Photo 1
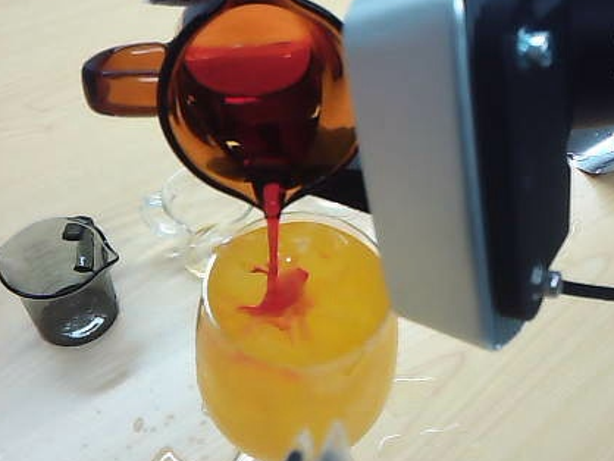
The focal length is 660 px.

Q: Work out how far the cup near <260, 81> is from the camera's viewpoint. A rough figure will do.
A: ~20 centimetres
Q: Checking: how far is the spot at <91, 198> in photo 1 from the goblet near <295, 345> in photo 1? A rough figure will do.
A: ~35 centimetres
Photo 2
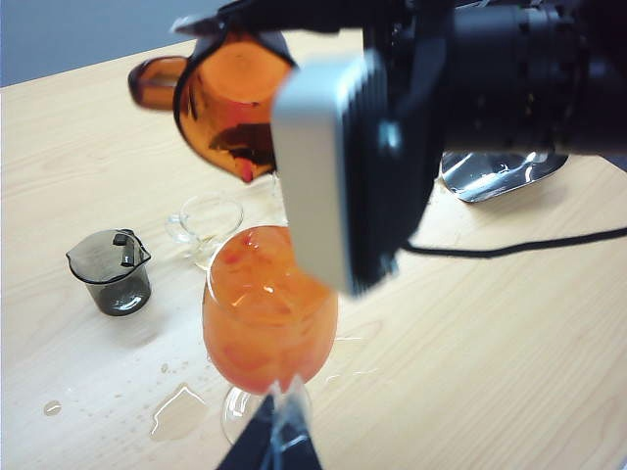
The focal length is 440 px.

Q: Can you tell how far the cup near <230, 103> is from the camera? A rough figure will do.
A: ~19 centimetres
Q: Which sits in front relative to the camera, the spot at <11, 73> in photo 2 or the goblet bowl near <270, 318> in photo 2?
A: the goblet bowl near <270, 318> in photo 2
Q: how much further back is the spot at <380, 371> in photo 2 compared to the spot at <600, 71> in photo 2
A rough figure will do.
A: ~25 centimetres
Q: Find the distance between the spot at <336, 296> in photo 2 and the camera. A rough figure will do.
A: ~23 centimetres
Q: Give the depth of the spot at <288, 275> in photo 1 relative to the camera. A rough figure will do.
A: ~23 centimetres
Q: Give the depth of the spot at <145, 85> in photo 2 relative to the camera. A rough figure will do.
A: ~19 centimetres
